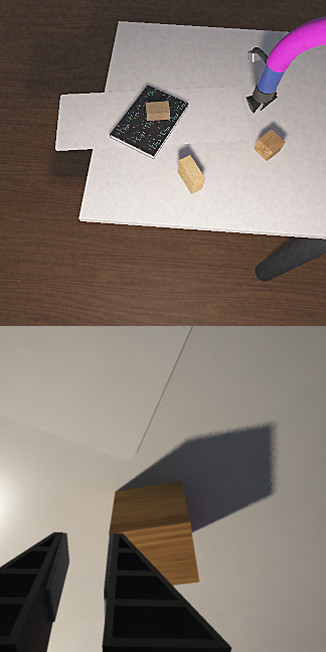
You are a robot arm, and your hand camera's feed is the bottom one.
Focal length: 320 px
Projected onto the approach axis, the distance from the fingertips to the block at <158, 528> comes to 0.074m.
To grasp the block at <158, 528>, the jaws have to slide right.
